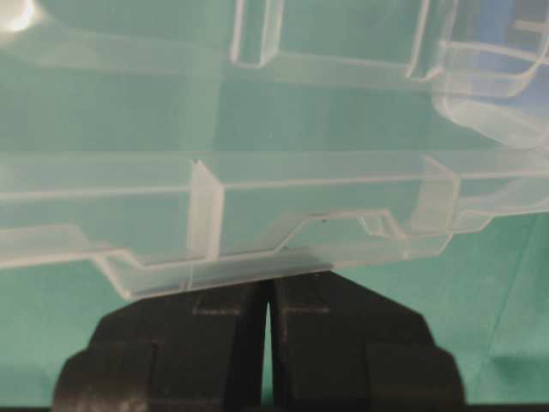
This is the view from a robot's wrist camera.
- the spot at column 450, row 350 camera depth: 42.4 cm
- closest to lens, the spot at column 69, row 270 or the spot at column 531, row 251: the spot at column 69, row 270
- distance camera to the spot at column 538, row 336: 43.8 cm
